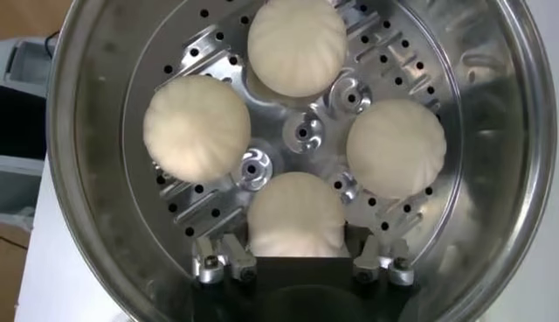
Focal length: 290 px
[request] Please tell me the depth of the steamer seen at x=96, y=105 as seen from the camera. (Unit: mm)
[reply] Close to 182 mm.
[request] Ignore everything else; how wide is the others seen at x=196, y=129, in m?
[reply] Best guess: 0.074 m.
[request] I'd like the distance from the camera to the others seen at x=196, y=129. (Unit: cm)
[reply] 19.7 cm.
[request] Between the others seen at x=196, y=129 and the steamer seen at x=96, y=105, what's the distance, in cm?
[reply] Around 6.3 cm, point to point.
